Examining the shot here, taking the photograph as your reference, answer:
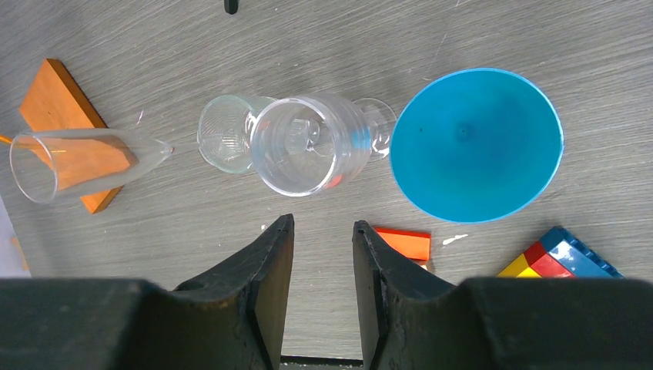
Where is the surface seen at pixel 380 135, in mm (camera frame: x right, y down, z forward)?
(56, -54, 354)

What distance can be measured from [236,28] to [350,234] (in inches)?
10.85

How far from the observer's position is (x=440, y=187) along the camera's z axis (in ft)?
0.727

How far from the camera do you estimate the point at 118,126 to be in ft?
1.608

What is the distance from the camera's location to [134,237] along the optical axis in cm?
53.2

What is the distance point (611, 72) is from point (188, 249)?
53.0 cm

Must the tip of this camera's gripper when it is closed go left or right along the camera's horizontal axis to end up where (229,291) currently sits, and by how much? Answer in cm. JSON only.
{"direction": "left", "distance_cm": 1.7}

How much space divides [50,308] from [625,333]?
5.5 cm

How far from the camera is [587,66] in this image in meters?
0.279

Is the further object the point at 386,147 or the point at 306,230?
the point at 306,230

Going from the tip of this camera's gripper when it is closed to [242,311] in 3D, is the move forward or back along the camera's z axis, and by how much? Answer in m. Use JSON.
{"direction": "back", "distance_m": 0.090}

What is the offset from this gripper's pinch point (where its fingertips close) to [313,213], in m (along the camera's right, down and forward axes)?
(-0.015, 0.016, 0.255)

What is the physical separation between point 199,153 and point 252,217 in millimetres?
113

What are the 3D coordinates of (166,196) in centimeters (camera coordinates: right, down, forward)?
(-23.7, 1.6, 48.7)

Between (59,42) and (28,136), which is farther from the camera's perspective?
(59,42)

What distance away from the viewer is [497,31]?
0.973 ft

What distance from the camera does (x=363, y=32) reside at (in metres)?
0.338

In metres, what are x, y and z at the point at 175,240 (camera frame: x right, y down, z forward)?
(-0.231, 0.081, 0.499)

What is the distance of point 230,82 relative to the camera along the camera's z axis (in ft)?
1.331

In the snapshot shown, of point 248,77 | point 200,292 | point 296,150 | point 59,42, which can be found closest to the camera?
point 200,292

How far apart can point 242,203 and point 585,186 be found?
375mm

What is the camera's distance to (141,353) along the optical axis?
0.113ft

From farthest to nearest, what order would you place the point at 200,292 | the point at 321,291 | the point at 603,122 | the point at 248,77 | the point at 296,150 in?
the point at 321,291, the point at 248,77, the point at 603,122, the point at 296,150, the point at 200,292

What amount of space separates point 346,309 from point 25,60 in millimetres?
635

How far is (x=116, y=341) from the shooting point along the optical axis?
1.21 inches

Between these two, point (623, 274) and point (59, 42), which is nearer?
point (623, 274)

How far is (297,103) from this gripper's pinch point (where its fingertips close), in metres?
0.079
